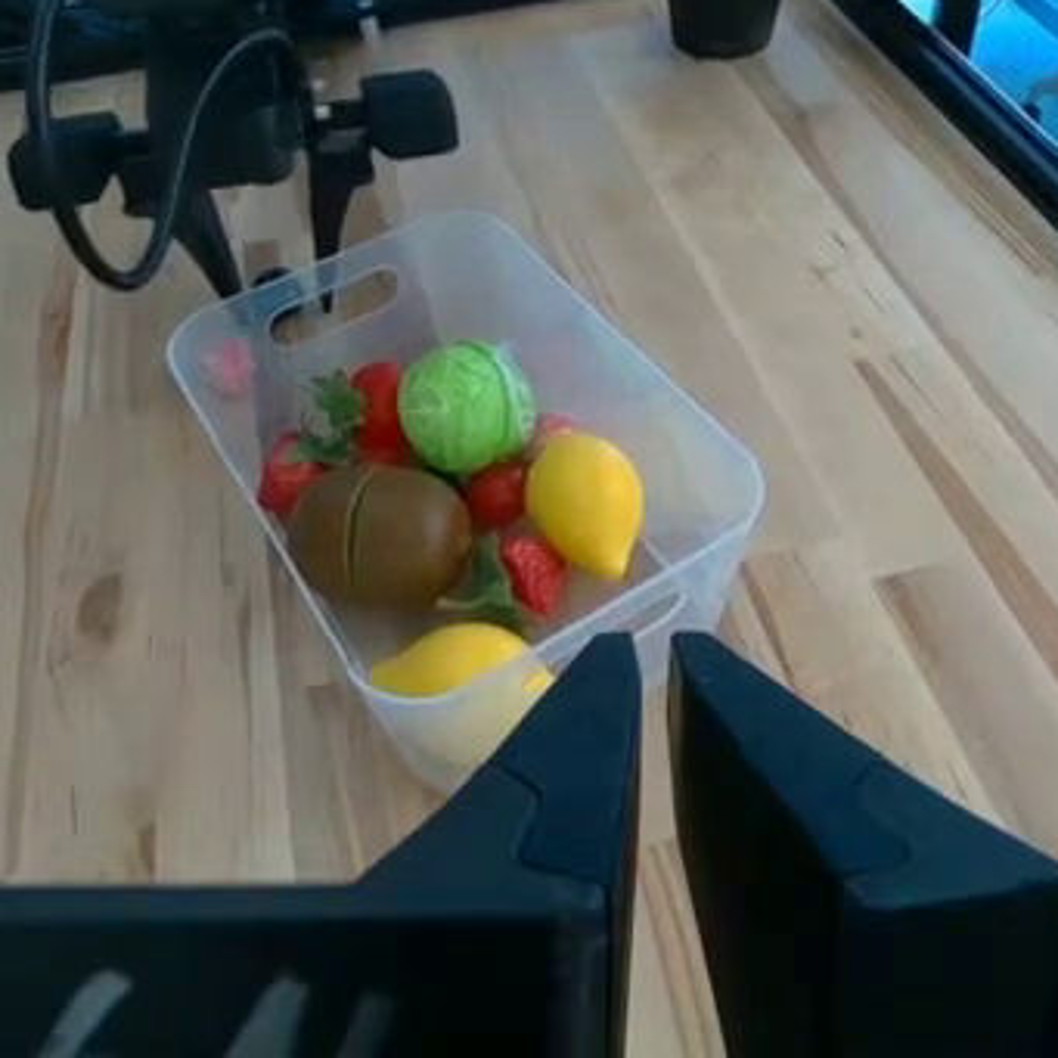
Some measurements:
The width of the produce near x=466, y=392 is 4.7 centimetres.
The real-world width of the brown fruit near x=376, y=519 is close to 6.6 centimetres.
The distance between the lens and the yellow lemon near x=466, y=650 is 29.8 centimetres.
